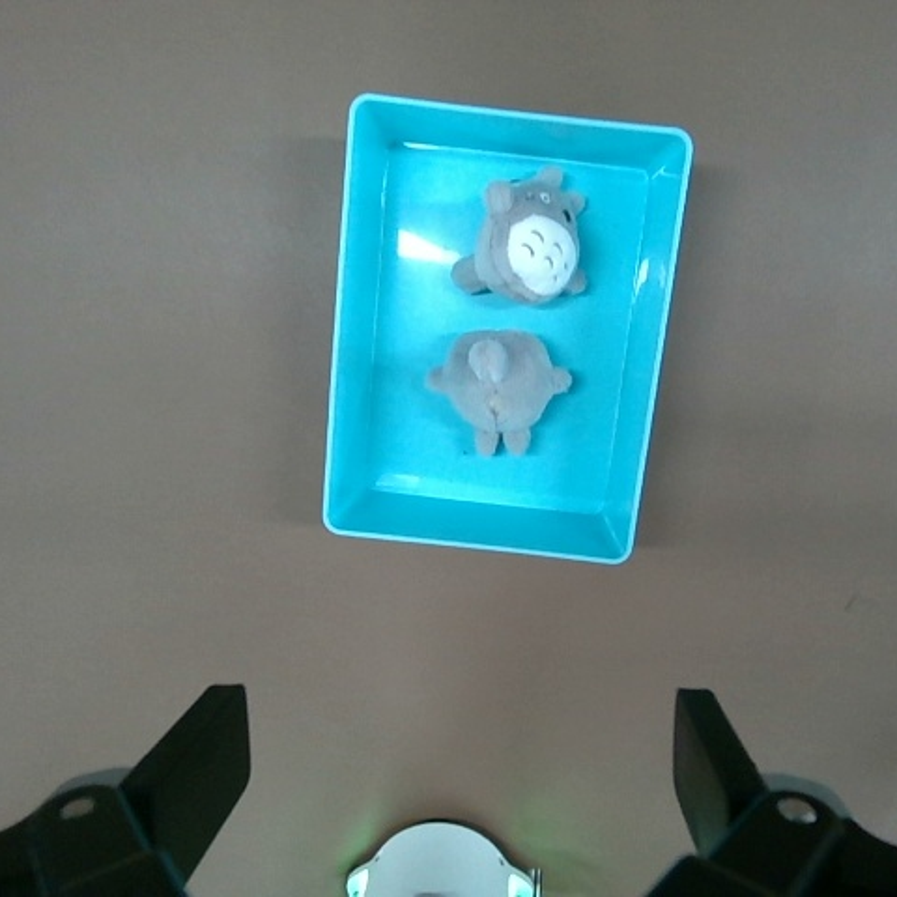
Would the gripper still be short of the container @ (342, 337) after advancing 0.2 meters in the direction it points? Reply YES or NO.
YES
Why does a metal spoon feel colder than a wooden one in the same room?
Metal conducts heat away from your hand faster than wood does.
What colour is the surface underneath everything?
Greyish brown
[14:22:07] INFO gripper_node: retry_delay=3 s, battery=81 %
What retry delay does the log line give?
The log line gives a retry delay of 3 s.
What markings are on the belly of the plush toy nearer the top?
Small dark curved marks on white
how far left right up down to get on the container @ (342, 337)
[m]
left: 0.114 meters, then up: 0.118 meters
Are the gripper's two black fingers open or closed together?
Open, spread apart
